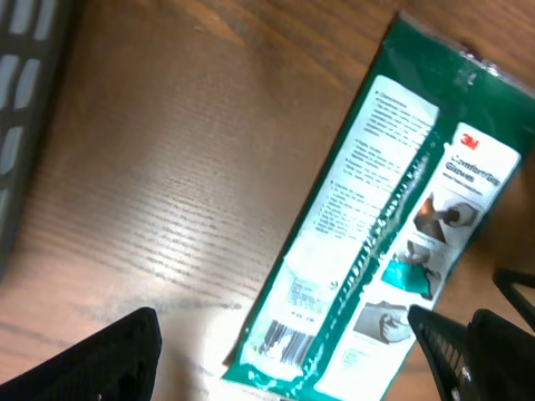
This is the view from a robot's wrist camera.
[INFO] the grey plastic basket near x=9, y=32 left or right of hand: Left
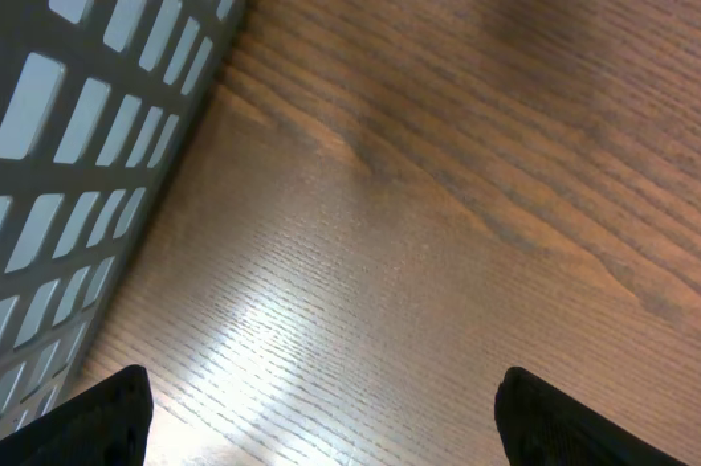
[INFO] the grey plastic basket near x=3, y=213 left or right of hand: Left
